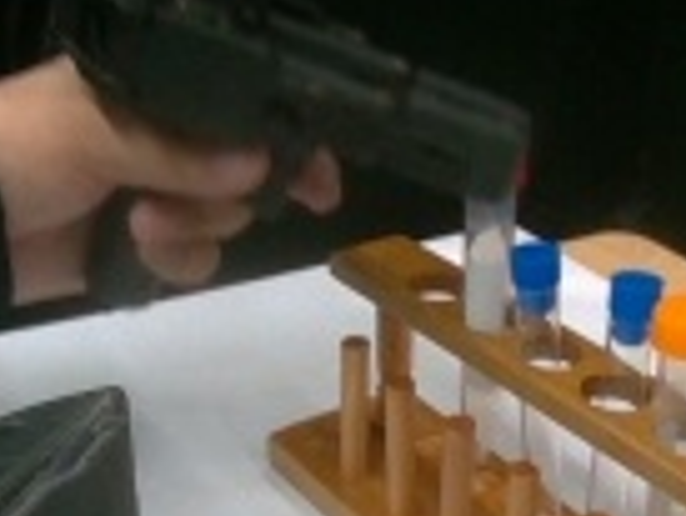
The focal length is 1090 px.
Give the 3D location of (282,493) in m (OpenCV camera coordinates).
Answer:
(-0.022, 0.092, 0.425)

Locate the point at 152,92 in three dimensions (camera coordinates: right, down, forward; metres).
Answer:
(-0.052, -0.045, 0.324)

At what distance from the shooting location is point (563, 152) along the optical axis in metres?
1.580

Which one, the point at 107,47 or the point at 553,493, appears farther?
the point at 553,493

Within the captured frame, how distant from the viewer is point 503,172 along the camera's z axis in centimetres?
33.6

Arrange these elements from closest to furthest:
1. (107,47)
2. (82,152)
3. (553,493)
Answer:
(107,47)
(82,152)
(553,493)

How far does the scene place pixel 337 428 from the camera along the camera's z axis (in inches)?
17.34

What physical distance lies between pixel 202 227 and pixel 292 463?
106 mm

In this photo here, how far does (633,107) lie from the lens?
5.357ft

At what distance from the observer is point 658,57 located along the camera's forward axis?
1602 mm

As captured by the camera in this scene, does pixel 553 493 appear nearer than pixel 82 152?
No

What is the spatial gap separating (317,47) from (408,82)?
0.030 m

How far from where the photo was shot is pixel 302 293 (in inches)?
22.98

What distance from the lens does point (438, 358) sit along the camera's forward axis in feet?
1.693

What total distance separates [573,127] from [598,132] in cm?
5.8

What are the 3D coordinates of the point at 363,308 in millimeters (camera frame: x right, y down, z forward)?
(12, 27, 568)

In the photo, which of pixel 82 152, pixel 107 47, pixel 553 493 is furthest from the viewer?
pixel 553 493

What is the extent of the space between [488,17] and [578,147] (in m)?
0.281

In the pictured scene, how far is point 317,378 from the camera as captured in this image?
1.656 feet

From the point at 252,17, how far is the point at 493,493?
0.613ft

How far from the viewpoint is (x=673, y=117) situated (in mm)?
1598

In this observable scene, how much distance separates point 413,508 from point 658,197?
4.486 feet
